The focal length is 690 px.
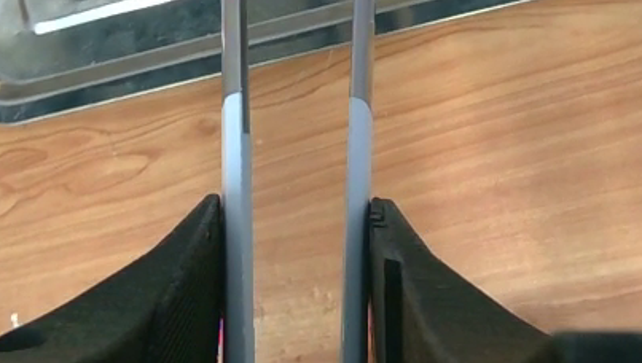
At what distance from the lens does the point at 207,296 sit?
0.12 metres

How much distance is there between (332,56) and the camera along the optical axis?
0.976 ft

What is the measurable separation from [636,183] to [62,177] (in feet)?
0.83

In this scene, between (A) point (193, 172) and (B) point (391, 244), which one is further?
(A) point (193, 172)

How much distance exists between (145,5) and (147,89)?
0.04m

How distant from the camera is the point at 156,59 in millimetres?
307

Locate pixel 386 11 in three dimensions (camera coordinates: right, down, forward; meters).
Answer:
(0.028, -0.072, 0.286)

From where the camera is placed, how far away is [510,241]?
29.1 cm

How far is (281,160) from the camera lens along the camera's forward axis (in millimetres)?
305

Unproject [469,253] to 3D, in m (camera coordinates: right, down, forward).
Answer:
(0.063, 0.030, 0.294)

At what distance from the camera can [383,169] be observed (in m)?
0.30

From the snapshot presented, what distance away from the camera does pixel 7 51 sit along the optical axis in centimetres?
32.1

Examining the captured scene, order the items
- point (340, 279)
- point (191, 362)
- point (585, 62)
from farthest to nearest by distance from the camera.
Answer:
point (340, 279)
point (585, 62)
point (191, 362)

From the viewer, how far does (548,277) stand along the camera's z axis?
289 millimetres

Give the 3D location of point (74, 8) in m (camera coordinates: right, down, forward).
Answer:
(-0.115, -0.081, 0.314)

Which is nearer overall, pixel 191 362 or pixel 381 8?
pixel 191 362

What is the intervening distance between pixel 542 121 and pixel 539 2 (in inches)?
1.97

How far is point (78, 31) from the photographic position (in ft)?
1.03

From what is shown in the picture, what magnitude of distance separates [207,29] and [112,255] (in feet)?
0.37

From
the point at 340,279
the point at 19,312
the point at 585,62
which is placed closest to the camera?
the point at 585,62

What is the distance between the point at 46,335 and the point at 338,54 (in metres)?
0.23
